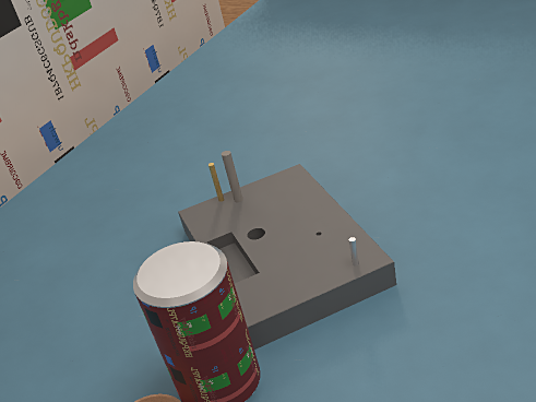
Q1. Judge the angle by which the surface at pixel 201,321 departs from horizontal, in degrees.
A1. Roughly 90°

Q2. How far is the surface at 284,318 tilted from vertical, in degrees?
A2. Roughly 1°

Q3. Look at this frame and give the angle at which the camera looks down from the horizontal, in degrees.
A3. Roughly 34°

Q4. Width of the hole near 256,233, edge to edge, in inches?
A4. Roughly 0.7 in

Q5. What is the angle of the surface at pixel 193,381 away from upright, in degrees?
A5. Roughly 0°

